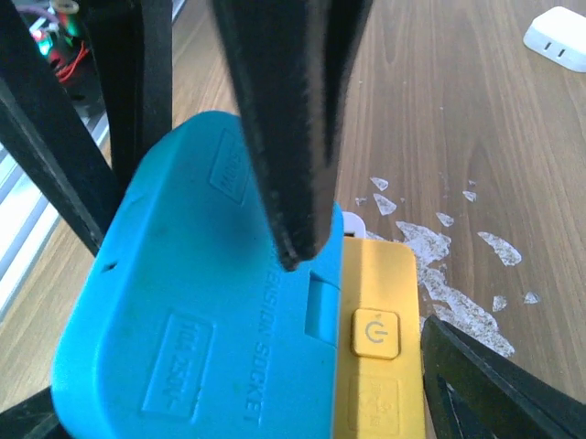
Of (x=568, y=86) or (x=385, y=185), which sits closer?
(x=385, y=185)

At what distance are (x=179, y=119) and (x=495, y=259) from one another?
0.771 ft

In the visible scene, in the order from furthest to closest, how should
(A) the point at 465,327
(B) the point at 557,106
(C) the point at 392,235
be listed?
(B) the point at 557,106 > (C) the point at 392,235 > (A) the point at 465,327

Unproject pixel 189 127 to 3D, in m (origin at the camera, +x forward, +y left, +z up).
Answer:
(0.068, 0.020, 0.018)

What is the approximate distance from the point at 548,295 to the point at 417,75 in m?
0.196

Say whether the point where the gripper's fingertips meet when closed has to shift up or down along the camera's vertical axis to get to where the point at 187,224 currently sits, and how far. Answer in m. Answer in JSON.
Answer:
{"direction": "up", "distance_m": 0.032}

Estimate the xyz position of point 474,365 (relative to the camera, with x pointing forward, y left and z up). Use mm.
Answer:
(67, -34, -27)

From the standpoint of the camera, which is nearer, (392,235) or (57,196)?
(57,196)

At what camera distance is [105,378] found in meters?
0.046

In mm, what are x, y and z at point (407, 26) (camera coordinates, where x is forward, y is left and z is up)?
(336, -107, 185)

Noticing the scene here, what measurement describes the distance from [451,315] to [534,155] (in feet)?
0.469

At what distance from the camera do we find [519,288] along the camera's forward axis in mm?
199

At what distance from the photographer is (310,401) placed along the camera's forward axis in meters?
0.070

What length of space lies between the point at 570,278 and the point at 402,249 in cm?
16.1

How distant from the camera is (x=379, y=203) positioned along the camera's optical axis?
0.752 ft

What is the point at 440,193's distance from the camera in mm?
234

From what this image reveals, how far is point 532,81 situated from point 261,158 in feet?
1.103

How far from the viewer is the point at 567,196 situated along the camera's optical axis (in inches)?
9.17

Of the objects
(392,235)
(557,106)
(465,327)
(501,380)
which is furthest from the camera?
(557,106)

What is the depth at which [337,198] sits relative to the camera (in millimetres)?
231

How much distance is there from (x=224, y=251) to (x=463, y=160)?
0.230m

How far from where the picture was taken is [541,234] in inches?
8.56

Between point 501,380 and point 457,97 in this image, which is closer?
point 501,380

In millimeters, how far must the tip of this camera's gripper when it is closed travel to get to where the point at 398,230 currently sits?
141

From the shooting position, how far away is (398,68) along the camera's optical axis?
0.302m

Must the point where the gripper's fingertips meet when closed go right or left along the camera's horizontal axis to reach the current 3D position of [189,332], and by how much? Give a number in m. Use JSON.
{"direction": "left", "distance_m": 0.017}

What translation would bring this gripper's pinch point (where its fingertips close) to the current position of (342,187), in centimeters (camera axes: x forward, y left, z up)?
(14.0, -3.1, 5.5)
